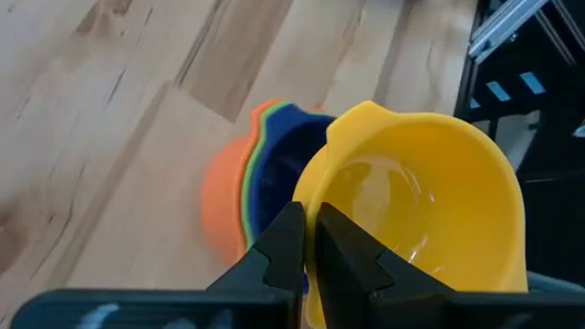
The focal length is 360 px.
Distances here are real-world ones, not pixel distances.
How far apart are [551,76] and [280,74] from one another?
0.435 metres

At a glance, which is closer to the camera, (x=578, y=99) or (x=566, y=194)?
(x=578, y=99)

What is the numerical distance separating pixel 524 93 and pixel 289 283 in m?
0.570

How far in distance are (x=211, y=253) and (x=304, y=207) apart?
10.1 cm

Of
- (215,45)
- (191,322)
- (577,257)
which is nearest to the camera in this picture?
(191,322)

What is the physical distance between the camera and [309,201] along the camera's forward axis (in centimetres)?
10.2

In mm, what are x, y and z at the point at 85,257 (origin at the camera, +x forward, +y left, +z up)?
(152, 90, -41)

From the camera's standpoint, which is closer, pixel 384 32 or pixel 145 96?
pixel 145 96

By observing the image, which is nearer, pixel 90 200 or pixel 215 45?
pixel 90 200

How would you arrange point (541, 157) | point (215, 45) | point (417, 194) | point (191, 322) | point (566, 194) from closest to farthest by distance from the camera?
point (191, 322)
point (417, 194)
point (215, 45)
point (566, 194)
point (541, 157)

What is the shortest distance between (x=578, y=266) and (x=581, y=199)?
354 millimetres

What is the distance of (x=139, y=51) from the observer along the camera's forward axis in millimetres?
173

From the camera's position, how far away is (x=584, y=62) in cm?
48.8

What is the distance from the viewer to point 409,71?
29.8 centimetres

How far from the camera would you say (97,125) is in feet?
0.522

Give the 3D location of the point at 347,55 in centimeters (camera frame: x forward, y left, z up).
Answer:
(25.7, -3.9, 7.8)

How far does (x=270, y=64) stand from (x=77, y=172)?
122 mm

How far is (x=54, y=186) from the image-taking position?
14.7 centimetres

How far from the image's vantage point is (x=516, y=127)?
7.825 feet

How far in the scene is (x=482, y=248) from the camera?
0.130 meters

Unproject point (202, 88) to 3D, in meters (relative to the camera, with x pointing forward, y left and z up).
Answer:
(0.191, 0.048, 0.041)

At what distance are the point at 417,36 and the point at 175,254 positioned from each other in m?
0.264

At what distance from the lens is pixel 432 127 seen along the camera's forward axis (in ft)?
0.390
